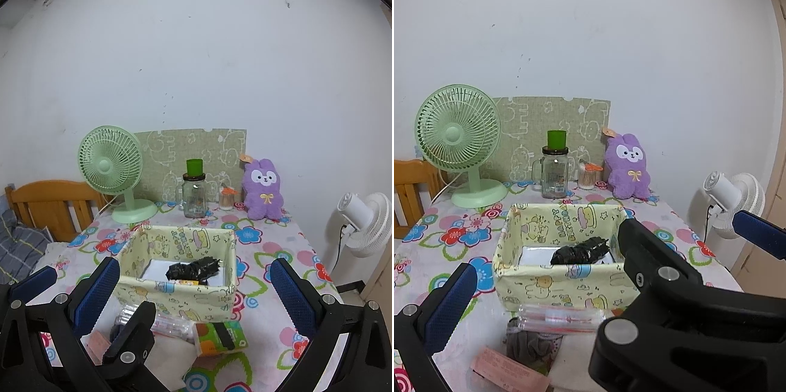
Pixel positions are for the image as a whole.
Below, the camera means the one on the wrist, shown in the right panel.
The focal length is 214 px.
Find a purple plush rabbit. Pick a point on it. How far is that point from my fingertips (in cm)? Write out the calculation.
Where the fingertips would meet: at (564, 259), depth ≈ 13.1 cm
Purple plush rabbit: at (627, 166), depth ≈ 60.8 cm
Forward = object depth - fingertip depth = 60.8 - 13.1 = 47.7 cm
Right of the fingertips ≈ 18.8 cm
Down from the fingertips ≈ -14.8 cm
Total distance = √(forward² + right² + down²) = √(47.7² + 18.8² + (-14.8)²) = 53.4 cm
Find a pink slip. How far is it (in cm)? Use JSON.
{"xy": [509, 374], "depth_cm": 17.6}
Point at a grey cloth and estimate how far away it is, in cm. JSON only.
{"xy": [530, 343], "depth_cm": 20.7}
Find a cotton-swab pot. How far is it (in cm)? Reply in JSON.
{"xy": [588, 177], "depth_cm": 65.2}
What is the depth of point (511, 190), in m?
0.650
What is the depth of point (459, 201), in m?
0.548
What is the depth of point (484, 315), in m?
0.265
